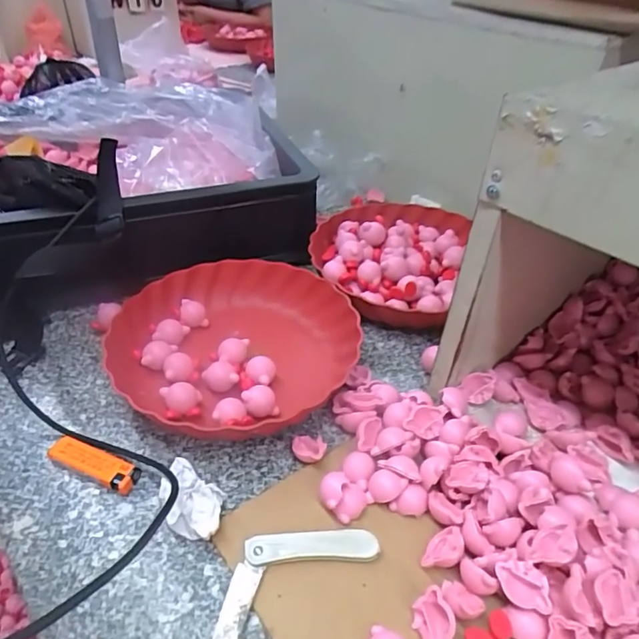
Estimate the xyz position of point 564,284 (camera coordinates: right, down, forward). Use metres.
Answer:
(0.253, -0.036, 0.525)

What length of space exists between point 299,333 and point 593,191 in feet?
1.14

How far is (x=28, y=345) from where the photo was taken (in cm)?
54.5

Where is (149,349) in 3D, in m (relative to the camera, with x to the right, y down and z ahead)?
(-0.174, 0.031, 0.517)

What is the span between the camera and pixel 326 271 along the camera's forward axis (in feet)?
1.97

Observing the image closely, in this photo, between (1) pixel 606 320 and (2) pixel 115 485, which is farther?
(1) pixel 606 320

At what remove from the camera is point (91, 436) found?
46.2cm

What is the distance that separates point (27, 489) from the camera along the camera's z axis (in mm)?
419

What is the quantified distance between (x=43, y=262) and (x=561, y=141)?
44.3cm

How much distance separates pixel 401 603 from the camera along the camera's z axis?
0.35m

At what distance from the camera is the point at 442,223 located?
2.330ft

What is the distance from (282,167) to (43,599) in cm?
56.8

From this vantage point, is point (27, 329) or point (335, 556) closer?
point (335, 556)

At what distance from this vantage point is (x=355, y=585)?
0.36 metres

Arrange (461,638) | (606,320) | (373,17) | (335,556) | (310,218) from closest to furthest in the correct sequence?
(461,638) < (335,556) < (606,320) < (310,218) < (373,17)

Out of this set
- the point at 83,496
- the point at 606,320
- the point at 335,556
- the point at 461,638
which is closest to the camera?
the point at 461,638

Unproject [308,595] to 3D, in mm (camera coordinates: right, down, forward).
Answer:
(-8, 193, 354)

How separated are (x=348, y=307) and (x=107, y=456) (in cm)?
27.4

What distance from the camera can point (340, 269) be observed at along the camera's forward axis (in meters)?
0.60

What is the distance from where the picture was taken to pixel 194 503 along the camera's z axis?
0.39 meters

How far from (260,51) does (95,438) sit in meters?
1.56

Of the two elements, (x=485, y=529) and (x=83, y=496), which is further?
(x=83, y=496)

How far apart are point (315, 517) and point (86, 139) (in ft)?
2.40
